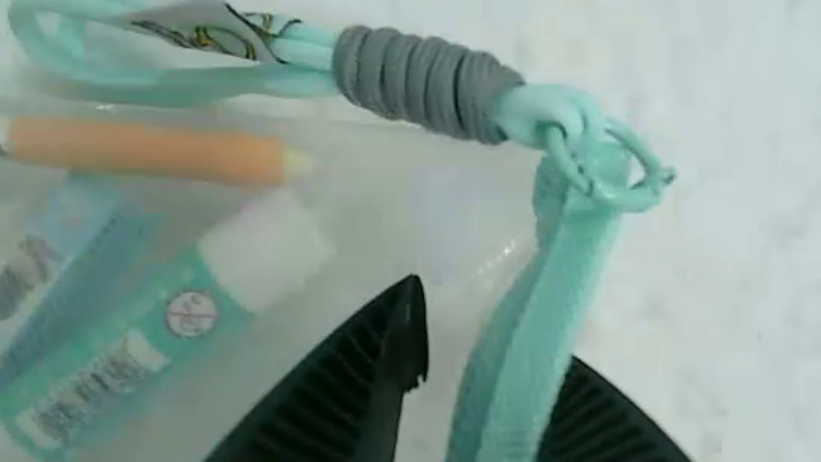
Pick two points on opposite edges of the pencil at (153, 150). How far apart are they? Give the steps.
Actual size: about 1.1 cm
Edge pixels: (151, 174), (156, 126)
Apparent size = sqrt((156 - 151)^2 + (174 - 126)^2) = 48 px
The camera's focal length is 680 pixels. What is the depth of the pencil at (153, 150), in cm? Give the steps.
Distance = focal length * actual size / apparent size = 680 * 1.1 / 48 = 15.6 cm
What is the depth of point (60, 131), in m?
0.16
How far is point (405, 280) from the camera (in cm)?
14.0
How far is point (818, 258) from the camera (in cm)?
16.1
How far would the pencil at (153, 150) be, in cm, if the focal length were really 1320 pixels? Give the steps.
Distance = focal length * actual size / apparent size = 1320 * 1.1 / 48 = 30.3 cm
